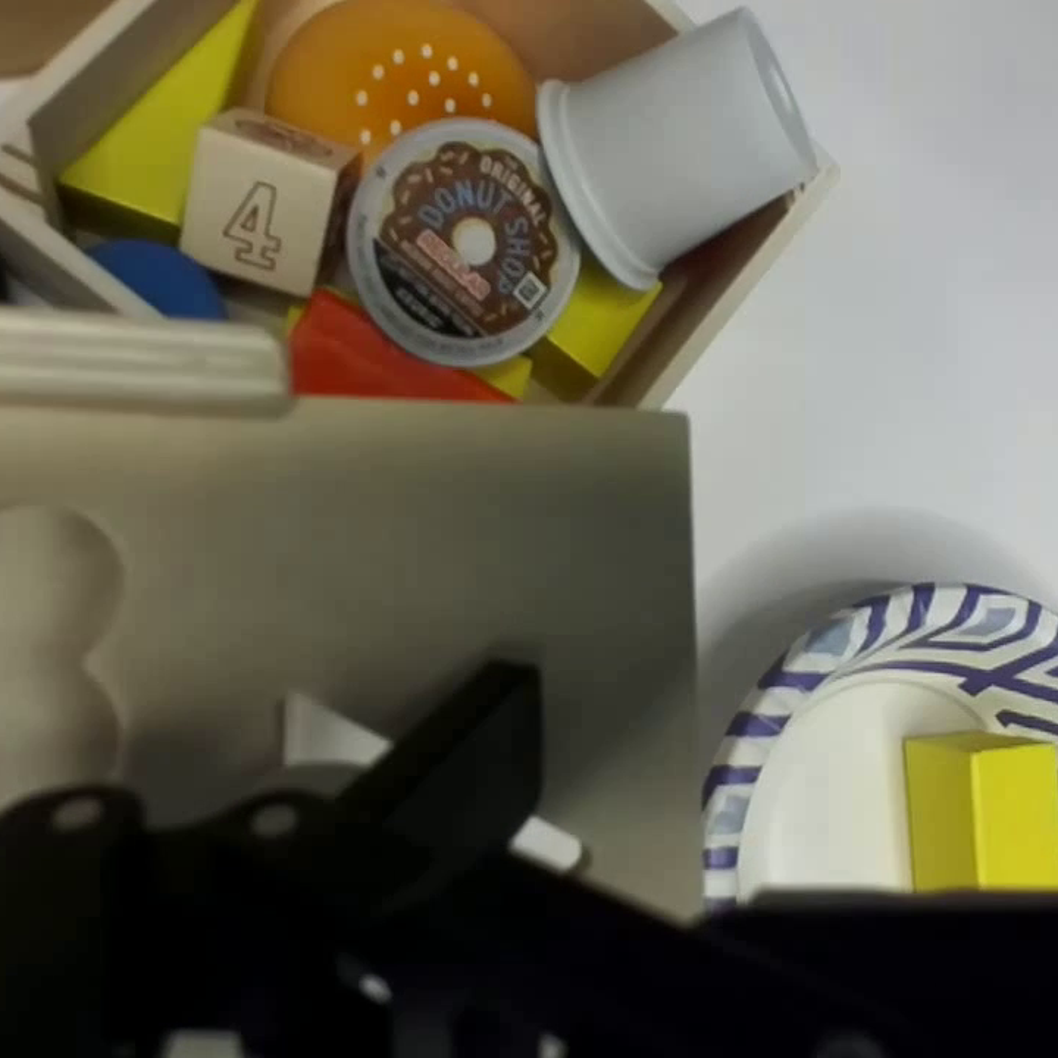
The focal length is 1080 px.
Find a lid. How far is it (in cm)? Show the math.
Pixel: (462, 244)
Endpoints: (411, 131), (505, 359)
Span in pixels = sqrt((505 - 411)^2 + (359 - 131)^2) = 247 px
Physical span: about 5.0 cm
Distance = focal length * physical span / span in pixels = 1080 * 5.0 / 247 = 21.9 cm
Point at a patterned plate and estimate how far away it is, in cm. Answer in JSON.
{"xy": [972, 641], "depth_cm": 29.6}
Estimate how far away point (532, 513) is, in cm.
14.9
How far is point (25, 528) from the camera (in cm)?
13.5
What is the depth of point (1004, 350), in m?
0.338
